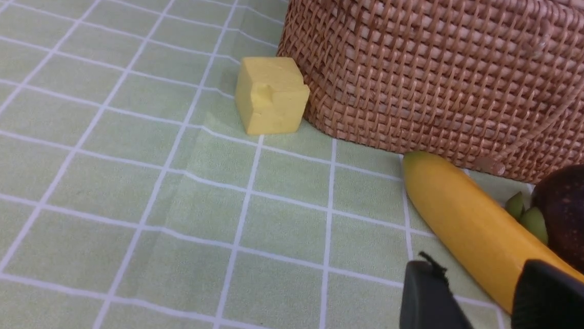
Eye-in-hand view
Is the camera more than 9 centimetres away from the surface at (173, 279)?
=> Yes.
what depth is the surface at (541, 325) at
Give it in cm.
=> 10.3
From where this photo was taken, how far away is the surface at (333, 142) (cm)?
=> 30.2
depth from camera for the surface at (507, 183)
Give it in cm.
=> 31.6
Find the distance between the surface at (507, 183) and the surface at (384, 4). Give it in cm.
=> 15.7
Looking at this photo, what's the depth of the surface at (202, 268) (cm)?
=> 21.5
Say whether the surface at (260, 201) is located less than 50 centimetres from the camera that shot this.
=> Yes.
